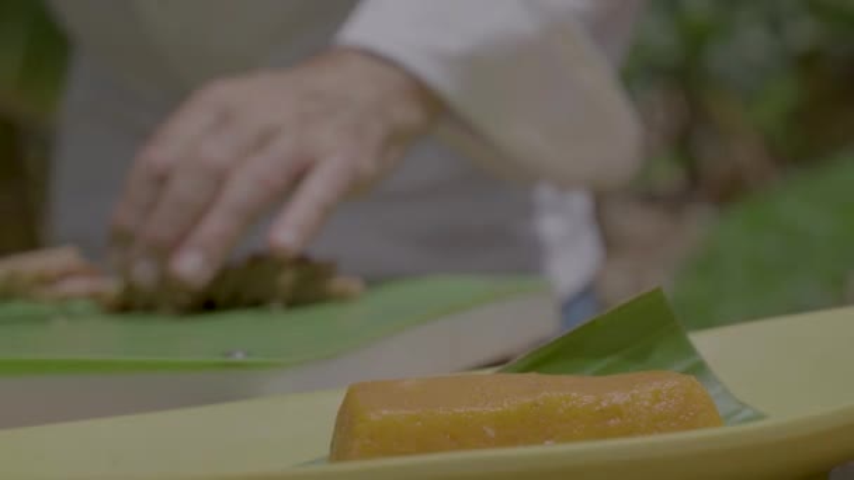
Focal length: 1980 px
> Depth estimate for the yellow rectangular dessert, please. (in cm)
55.7
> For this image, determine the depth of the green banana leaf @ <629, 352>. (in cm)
66.2
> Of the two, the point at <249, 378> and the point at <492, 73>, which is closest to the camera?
point at <249, 378>
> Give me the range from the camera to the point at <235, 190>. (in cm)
88.2
